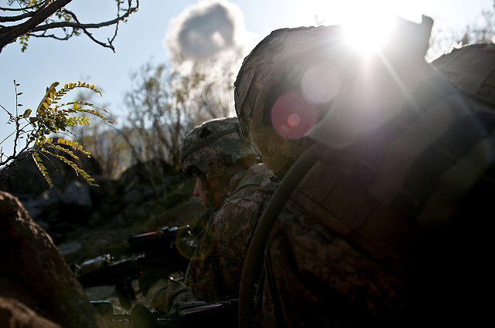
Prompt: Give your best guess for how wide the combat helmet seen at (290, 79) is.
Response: 0.20 m

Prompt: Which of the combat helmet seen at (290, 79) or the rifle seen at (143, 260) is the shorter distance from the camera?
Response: The combat helmet

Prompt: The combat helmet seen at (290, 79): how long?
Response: 0.31 m

